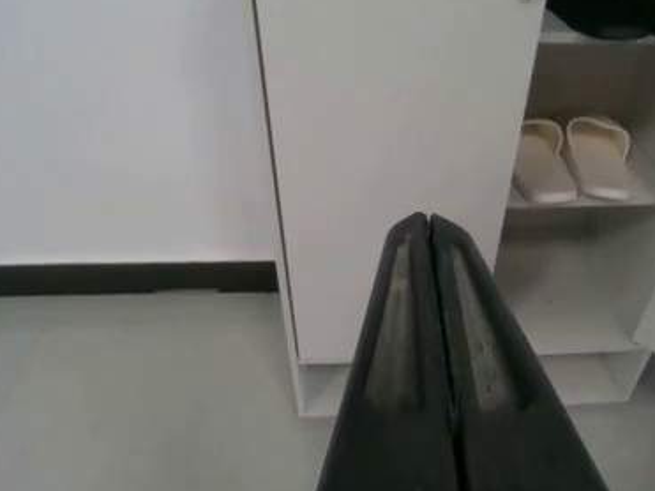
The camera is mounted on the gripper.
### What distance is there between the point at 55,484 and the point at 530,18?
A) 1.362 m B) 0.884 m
B

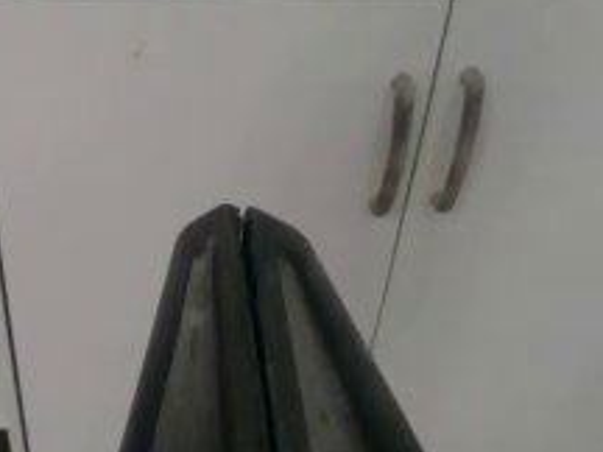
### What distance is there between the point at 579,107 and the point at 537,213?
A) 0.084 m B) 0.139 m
A

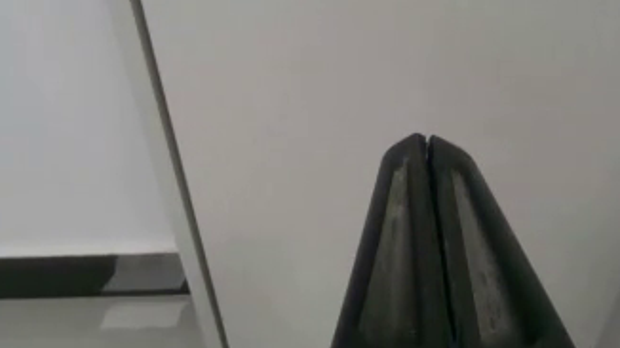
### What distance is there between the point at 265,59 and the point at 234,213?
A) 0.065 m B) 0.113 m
B

